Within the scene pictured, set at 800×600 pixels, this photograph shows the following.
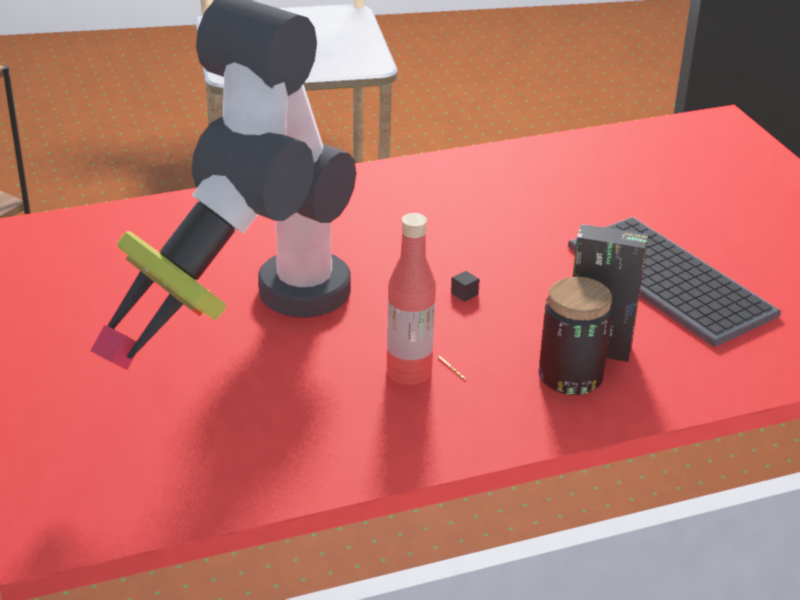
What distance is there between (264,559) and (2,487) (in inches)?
38.70

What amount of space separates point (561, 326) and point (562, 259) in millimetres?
337

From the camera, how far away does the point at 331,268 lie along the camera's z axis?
76.08 inches

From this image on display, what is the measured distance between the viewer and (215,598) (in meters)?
2.454

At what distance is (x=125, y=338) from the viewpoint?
1.609m

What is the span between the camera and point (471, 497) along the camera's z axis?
268.4cm

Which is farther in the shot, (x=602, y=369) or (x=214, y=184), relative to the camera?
(x=602, y=369)

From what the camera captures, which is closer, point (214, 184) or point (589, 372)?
point (214, 184)

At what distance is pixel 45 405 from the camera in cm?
173.5

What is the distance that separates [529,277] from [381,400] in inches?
14.04

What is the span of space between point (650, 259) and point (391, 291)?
478mm

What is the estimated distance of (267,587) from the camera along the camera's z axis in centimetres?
247.9

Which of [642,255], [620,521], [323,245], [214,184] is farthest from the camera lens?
[323,245]

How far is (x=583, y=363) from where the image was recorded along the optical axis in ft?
5.713

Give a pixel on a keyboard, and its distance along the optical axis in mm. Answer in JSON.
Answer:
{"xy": [695, 290], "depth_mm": 1951}

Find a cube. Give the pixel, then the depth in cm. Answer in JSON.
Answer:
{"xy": [113, 347], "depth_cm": 160.8}

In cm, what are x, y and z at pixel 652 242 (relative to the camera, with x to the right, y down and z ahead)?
(37.4, -8.5, 205.3)

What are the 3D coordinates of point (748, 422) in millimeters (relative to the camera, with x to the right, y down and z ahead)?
(443, 156, 1762)

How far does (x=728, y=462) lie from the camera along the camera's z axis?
2786 mm
